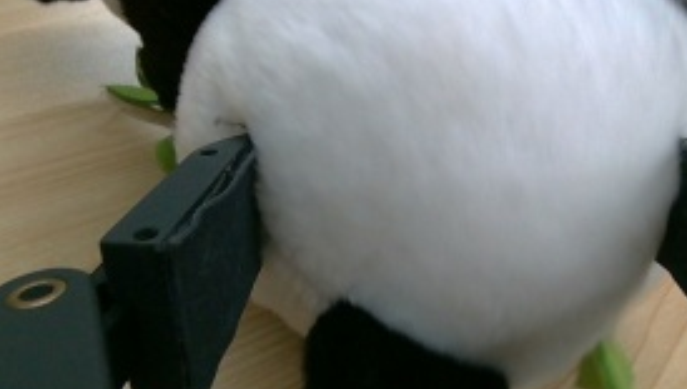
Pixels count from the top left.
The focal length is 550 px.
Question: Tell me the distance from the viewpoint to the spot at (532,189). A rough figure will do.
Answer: approx. 8 centimeters

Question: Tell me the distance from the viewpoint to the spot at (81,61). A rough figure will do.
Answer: approx. 22 centimeters

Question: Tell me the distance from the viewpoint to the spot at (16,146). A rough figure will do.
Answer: approx. 19 centimeters

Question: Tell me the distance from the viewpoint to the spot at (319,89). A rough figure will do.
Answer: approx. 9 centimeters

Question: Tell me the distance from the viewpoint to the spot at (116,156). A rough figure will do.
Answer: approx. 19 centimeters

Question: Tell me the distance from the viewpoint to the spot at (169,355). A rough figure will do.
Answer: approx. 7 centimeters

